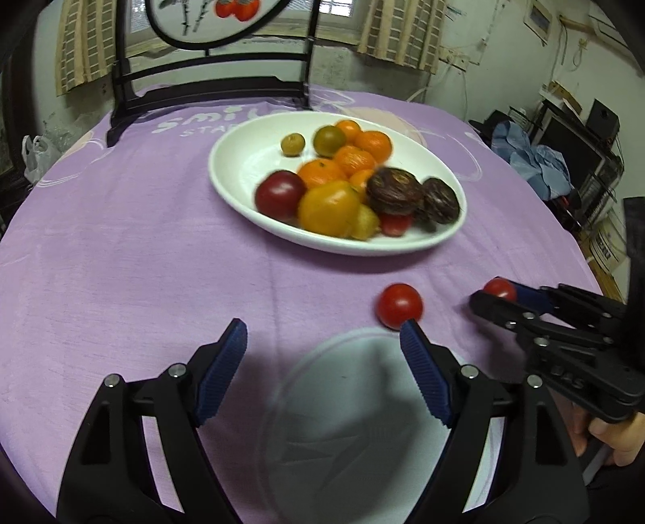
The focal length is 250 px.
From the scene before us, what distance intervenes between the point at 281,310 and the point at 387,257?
0.093 meters

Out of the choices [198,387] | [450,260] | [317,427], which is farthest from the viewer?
[450,260]

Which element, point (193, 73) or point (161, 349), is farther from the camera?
point (193, 73)

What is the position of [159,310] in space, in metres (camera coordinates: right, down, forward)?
(-0.105, 0.035, 0.132)

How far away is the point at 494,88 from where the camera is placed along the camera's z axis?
2.837 feet

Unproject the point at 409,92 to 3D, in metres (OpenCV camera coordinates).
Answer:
(0.402, -0.758, 0.916)

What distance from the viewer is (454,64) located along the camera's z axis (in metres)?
0.794

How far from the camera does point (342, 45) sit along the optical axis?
0.727 meters

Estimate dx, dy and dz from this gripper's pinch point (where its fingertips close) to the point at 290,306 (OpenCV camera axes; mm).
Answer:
(-20, -3, 22)

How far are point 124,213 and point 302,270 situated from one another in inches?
6.98

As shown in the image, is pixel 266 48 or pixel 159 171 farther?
pixel 266 48

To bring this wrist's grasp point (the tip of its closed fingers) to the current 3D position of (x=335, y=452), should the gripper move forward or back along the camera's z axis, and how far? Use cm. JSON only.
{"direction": "back", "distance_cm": 3.0}

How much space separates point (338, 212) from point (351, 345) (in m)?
0.080

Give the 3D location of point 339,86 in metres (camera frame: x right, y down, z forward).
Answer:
(0.073, -0.725, 0.881)

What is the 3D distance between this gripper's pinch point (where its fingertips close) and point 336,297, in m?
0.034

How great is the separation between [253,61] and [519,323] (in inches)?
42.55

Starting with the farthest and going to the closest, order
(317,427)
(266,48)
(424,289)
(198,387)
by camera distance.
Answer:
(266,48), (424,289), (317,427), (198,387)

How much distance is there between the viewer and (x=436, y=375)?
0.075m

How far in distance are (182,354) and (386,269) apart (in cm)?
15.3

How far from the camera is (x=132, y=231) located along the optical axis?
0.539 feet

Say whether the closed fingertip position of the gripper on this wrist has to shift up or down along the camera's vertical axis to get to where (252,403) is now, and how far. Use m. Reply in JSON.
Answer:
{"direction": "down", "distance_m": 0.044}

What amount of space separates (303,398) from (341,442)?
0.033m

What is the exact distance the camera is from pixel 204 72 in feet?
2.301

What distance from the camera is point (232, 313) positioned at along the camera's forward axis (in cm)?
14.2

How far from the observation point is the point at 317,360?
0.133m

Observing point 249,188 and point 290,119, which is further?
point 290,119

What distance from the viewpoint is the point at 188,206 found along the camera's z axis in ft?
0.630
